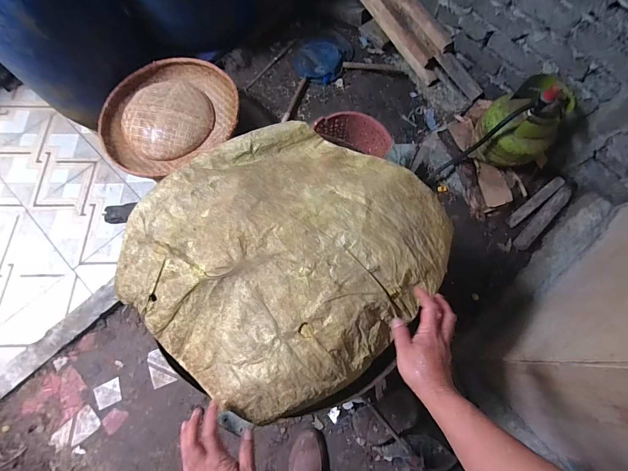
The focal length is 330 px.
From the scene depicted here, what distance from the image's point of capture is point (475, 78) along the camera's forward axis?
1.427 m

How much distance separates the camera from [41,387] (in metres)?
1.151

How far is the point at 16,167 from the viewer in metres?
1.595

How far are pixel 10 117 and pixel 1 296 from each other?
0.929 metres

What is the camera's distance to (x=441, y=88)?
1530 millimetres

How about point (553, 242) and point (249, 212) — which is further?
point (553, 242)

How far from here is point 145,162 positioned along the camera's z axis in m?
1.297

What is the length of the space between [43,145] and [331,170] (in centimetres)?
169.6

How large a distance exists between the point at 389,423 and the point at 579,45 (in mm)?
1387

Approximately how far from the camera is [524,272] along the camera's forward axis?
4.321 ft

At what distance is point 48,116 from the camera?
5.526ft

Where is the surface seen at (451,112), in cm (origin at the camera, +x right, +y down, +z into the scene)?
(63.6, -56.7, 151.4)

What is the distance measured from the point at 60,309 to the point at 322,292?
138.1 centimetres

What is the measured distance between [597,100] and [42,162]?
2.355 metres

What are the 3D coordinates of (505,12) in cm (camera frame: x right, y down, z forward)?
(68.9, -80.2, 117.6)

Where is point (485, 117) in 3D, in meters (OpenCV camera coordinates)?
(0.649, -0.448, 1.240)

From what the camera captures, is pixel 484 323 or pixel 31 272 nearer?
pixel 484 323

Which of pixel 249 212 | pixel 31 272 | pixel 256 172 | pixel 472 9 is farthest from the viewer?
pixel 31 272

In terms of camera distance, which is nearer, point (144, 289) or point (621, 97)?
point (144, 289)

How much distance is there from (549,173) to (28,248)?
7.523 ft

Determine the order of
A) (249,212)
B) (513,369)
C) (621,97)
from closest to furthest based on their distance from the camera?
(249,212), (513,369), (621,97)

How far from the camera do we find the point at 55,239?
1.482 m

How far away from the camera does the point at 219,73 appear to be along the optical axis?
133.1cm
